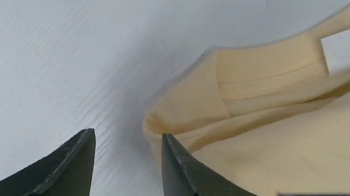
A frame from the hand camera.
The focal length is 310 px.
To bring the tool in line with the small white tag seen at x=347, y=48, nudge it right.
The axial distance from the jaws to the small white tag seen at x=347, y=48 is 0.064 meters.
